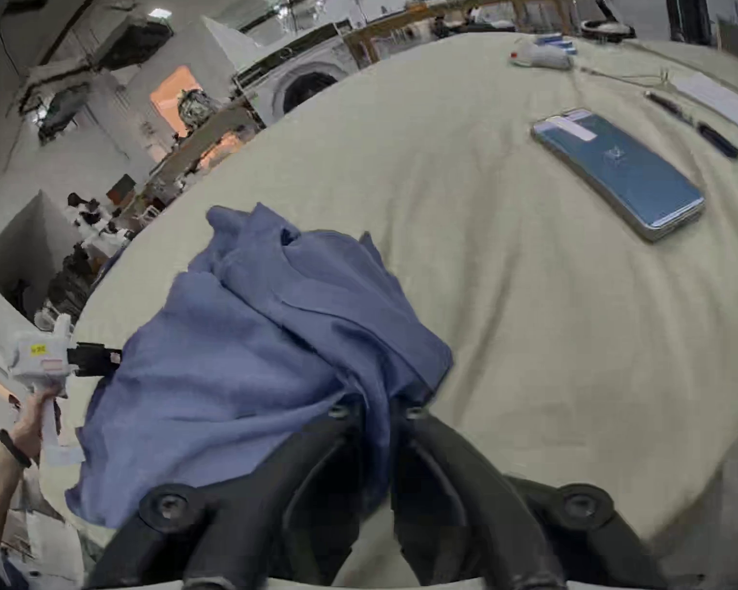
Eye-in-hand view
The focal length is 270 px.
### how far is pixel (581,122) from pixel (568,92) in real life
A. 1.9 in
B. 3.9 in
B

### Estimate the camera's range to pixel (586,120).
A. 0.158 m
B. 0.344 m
A

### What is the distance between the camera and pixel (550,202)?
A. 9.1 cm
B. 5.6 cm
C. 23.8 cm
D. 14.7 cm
D

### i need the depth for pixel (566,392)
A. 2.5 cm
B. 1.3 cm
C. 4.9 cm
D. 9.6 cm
D

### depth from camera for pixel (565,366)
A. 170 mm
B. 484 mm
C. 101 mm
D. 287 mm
C

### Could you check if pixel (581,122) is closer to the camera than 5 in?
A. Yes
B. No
B

